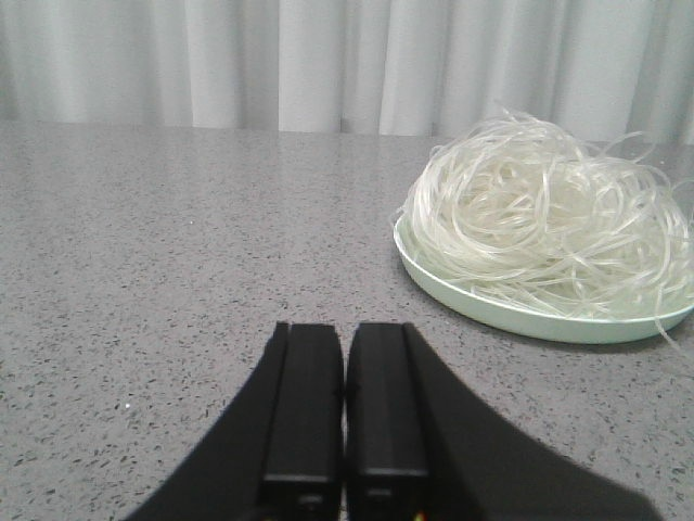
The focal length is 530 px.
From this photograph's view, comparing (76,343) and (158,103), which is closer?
(76,343)

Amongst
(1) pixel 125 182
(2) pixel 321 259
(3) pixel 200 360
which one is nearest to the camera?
(3) pixel 200 360

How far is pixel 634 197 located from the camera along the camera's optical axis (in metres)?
0.275

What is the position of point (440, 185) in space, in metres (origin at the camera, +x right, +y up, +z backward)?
(0.055, 0.031, -0.316)

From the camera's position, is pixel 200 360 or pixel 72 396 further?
pixel 200 360

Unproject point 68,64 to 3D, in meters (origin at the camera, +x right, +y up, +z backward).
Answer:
(-0.353, 0.217, -0.678)

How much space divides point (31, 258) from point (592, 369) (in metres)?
0.334

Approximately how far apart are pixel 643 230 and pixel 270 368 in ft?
0.799

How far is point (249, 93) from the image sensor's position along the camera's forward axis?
709 mm

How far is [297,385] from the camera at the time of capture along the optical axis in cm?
9.2

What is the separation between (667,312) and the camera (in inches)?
10.73

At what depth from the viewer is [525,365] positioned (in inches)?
9.98

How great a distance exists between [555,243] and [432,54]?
45.2 cm

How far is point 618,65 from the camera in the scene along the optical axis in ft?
2.159

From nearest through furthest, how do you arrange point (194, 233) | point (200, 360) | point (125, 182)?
point (200, 360) → point (194, 233) → point (125, 182)

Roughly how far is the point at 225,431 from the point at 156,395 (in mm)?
170

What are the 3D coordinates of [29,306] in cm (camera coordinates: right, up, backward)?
(-17.3, -3.8, -29.2)

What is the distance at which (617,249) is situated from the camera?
27.2 cm

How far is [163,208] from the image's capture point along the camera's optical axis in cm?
43.1

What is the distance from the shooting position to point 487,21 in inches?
25.70

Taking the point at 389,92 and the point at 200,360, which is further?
the point at 389,92

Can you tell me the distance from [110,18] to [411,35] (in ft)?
1.224

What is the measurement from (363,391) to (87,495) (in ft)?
0.467
